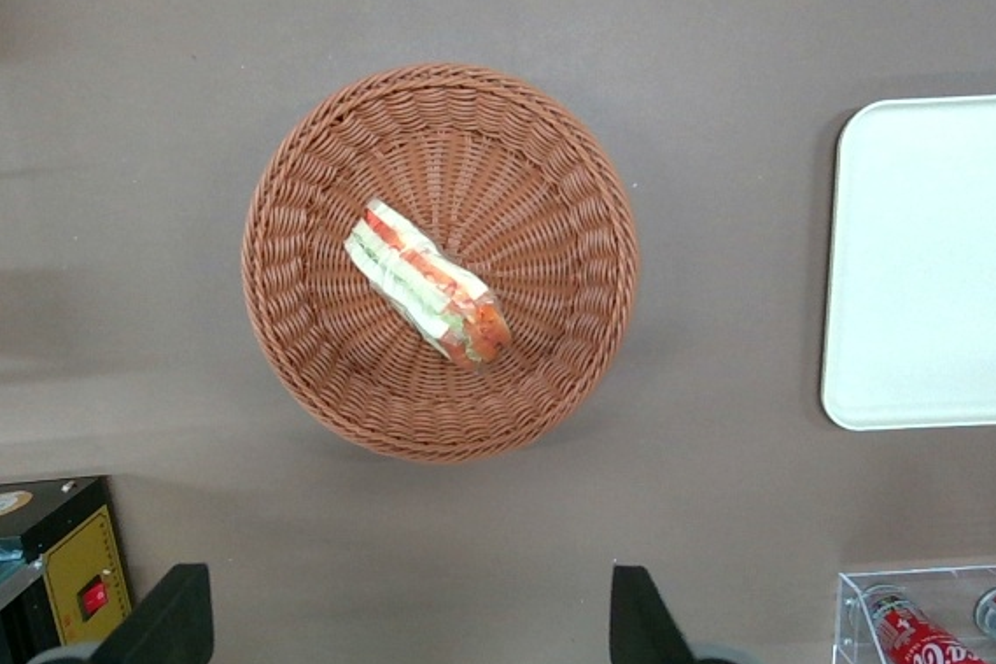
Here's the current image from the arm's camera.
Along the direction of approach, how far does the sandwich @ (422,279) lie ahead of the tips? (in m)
About 0.30m along the axis.
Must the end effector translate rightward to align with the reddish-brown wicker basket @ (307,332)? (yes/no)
No
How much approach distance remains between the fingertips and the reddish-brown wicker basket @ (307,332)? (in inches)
I'd say 15in.
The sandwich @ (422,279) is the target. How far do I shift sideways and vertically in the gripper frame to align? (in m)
It's 0.02m left and 0.06m up.
